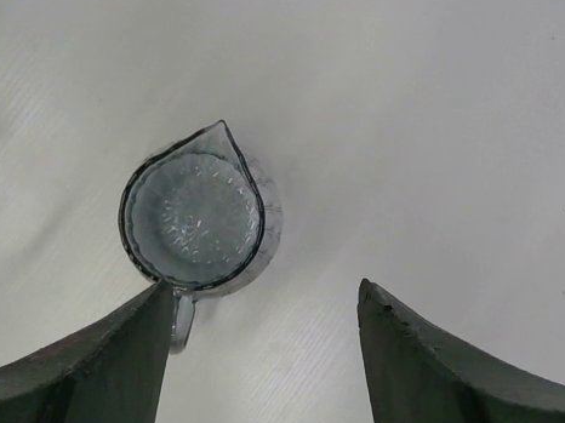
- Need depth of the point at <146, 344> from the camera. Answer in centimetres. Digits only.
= 11.3
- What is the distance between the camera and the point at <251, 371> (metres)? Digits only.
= 0.343
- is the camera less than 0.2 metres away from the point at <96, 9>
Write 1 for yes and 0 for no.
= 0
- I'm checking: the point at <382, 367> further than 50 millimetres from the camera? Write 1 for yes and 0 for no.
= 1
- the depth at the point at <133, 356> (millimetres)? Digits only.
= 104
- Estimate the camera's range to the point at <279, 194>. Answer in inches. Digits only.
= 13.7
